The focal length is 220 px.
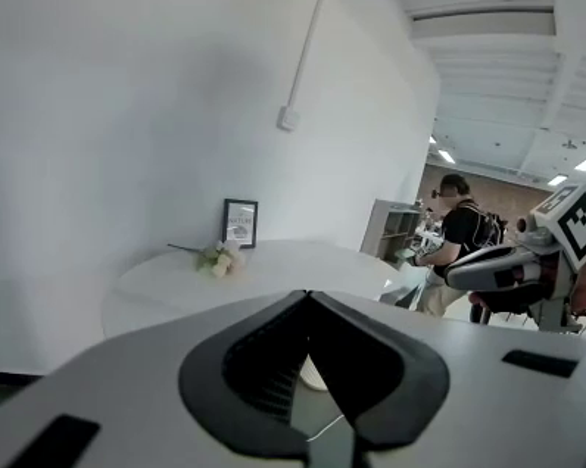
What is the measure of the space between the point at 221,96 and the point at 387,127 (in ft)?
4.039

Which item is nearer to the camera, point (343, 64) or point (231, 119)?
point (231, 119)

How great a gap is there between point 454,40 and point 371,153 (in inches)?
45.96

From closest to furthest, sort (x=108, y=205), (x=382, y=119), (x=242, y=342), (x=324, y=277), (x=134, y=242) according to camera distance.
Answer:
1. (x=242, y=342)
2. (x=108, y=205)
3. (x=134, y=242)
4. (x=324, y=277)
5. (x=382, y=119)

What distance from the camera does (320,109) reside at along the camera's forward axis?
96.2 cm

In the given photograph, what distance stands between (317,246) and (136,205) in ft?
2.802

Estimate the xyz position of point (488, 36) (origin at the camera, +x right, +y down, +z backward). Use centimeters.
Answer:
(134.5, -129.1, -78.5)

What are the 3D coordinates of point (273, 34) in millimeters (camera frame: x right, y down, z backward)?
(-99, -780, -658)

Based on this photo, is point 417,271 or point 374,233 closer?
point 374,233

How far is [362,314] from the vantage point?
9.0cm

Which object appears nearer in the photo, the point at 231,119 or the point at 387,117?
the point at 231,119

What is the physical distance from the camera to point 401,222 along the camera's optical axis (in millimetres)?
1865

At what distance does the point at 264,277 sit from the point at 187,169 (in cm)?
46.2

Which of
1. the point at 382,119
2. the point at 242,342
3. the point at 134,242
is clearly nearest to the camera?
the point at 242,342

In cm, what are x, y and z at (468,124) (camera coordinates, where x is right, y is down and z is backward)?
(299.9, -173.9, -276.8)

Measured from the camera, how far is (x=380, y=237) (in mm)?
1636

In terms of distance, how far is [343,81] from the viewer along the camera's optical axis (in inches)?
38.29

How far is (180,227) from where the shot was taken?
795 mm

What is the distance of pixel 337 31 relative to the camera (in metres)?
0.812

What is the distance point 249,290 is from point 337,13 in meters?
1.327

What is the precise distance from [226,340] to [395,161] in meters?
1.873

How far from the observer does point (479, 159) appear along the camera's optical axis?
3962 millimetres

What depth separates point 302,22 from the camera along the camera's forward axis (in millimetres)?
693
